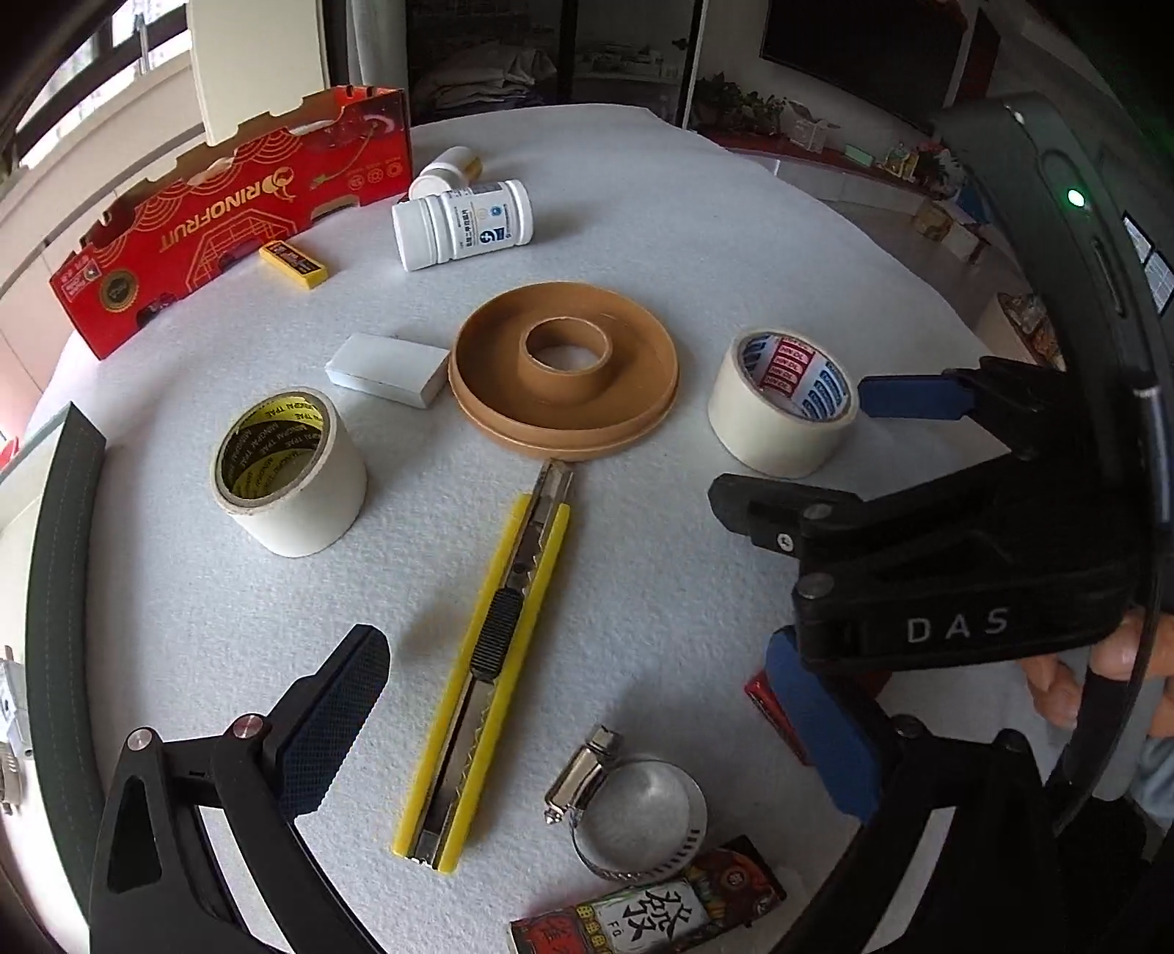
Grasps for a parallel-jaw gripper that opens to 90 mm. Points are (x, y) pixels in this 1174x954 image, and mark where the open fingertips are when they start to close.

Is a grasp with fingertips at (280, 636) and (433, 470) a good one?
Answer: No

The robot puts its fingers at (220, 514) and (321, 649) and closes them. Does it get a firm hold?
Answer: No

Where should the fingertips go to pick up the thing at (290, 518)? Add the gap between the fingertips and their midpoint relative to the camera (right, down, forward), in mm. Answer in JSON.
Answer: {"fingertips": [[229, 556], [375, 419]], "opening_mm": 70, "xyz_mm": [-91, -5, 129]}

